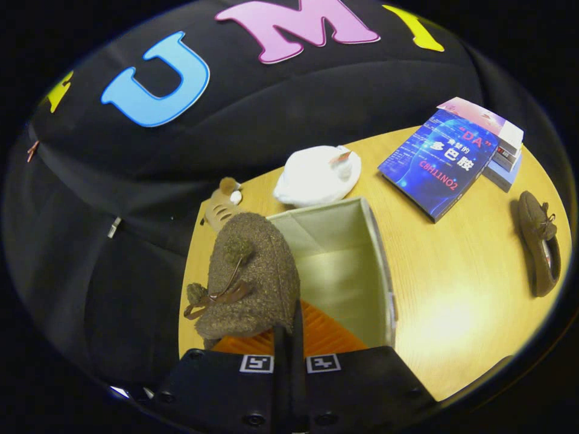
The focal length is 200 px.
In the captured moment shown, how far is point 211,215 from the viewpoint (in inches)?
21.15

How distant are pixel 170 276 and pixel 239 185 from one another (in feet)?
2.14

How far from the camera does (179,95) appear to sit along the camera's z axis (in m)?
0.38

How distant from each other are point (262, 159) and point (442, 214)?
0.54 metres

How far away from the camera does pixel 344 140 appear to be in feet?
1.87

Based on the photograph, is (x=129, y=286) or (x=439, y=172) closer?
(x=439, y=172)

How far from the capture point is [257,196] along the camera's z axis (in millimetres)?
591

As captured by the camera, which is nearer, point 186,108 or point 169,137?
point 186,108

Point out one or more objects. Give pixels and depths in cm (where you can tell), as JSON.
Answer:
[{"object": "wooden table", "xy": [461, 283]}, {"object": "fuzzy brown shoe", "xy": [250, 277]}, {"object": "open storage box", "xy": [346, 265], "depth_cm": 32.6}]

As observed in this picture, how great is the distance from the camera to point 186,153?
56.1 cm

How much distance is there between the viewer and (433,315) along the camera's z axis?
210mm

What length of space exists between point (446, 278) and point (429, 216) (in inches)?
5.57

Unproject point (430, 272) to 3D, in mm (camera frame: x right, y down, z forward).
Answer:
(237, 104, 257)

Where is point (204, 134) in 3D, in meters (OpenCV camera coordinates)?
(-0.257, -0.290, 0.511)

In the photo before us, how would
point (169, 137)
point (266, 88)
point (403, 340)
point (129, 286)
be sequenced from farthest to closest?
point (129, 286) > point (169, 137) > point (266, 88) > point (403, 340)

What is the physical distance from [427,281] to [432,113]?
0.64m

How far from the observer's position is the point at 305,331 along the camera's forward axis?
94 millimetres

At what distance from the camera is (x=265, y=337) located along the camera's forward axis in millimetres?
89
